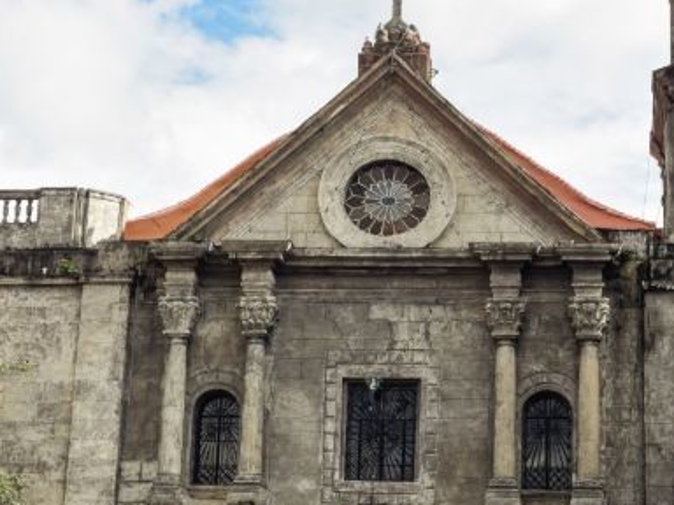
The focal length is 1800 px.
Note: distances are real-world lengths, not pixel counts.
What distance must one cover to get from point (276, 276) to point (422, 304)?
2.19 metres

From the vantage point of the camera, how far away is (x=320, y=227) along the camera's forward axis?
27.1m

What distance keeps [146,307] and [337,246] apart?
3008 millimetres

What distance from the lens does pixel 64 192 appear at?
2781 centimetres

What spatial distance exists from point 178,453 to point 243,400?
3.86 ft

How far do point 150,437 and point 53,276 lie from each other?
2945mm

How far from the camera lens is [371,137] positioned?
27.3 metres

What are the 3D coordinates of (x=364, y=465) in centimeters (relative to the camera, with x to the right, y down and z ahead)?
(40, 308, 2605)

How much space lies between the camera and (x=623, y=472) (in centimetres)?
2539

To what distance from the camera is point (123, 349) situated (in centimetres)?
2679

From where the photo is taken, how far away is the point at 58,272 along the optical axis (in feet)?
89.5

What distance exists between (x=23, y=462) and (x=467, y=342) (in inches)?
262

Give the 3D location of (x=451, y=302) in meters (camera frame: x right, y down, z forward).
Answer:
(1.70, 0.74, 26.53)

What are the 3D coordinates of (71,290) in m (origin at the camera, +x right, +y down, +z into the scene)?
(-3.97, 0.56, 27.29)

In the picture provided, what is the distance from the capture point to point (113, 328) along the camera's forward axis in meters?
26.9

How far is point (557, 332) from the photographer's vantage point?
2612 cm

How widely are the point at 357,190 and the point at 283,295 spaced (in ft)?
6.56

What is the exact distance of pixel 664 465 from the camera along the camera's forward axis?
994 inches
